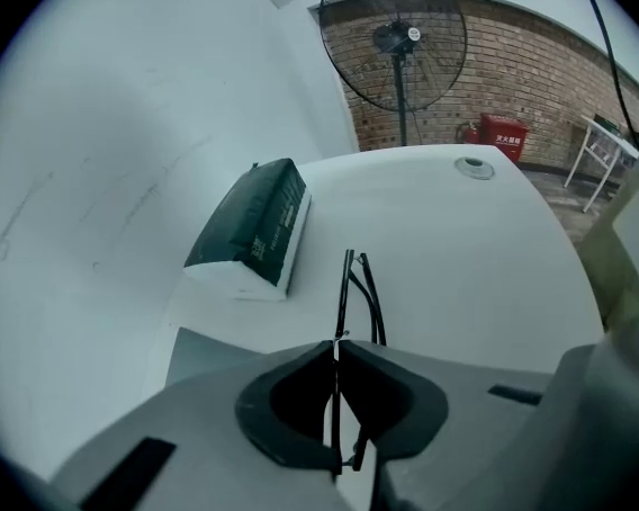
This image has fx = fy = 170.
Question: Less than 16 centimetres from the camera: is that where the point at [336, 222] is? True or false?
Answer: false

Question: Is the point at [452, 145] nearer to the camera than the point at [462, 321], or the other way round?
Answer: I'd say the point at [462, 321].

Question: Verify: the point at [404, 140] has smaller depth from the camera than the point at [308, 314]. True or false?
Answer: false

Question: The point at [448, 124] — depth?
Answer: It's 95.9 centimetres away.

